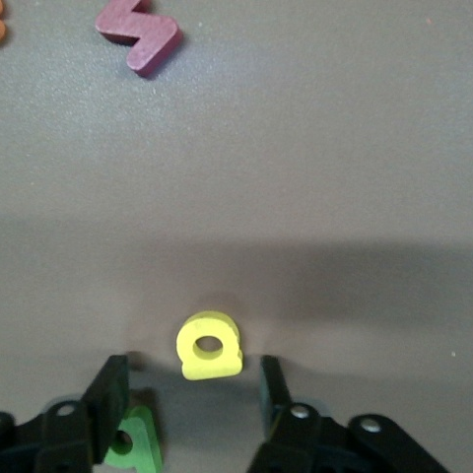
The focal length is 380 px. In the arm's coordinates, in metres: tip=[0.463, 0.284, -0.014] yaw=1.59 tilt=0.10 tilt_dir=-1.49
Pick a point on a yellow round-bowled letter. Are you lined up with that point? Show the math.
Yellow round-bowled letter: pixel (210, 346)
Going straight down, the gripper lands at: (196, 376)
Gap right in the picture ≈ 0.007 m
Gap up in the picture ≈ 0.016 m
Picture right, in the arm's axes = (cos(yaw), sin(yaw)) = (cos(1.59), sin(1.59)) = (-0.019, 1.000)
Picture up, in the arm's axes = (-sin(yaw), cos(yaw)) = (-1.000, -0.019)
Move = gap right × picture right + gap up × picture up = 0.007 × (-0.019, 1.000) + 0.016 × (-1.000, -0.019) = (-0.016, 0.007) m
Goal = tip + move = (0.463, 0.284) + (-0.016, 0.007) = (0.447, 0.291) m
Length of the move = √((-0.016)² + 0.007²) = 0.017 m
Lined up (within 0.02 m)? 0.017 < 0.02, so yes
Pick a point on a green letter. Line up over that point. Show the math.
Green letter: pixel (134, 444)
Going straight down, the gripper lands at: (196, 376)
Gap right in the picture ≈ -0.024 m
Gap up in the picture ≈ -0.026 m
Picture right, in the arm's axes = (cos(yaw), sin(yaw)) = (cos(1.59), sin(1.59)) = (-0.019, 1.000)
Picture up, in the arm's axes = (-sin(yaw), cos(yaw)) = (-1.000, -0.019)
Move = gap right × picture right + gap up × picture up = -0.024 × (-0.019, 1.000) + (-0.026) × (-1.000, -0.019) = (0.026, -0.024) m
Goal = tip + move = (0.463, 0.284) + (0.026, -0.024) = (0.489, 0.260) m
Length of the move = √(0.026² + (-0.024)²) = 0.035 m
Lined up already (within 0.02 m)? 0.035 ≥ 0.02, so no
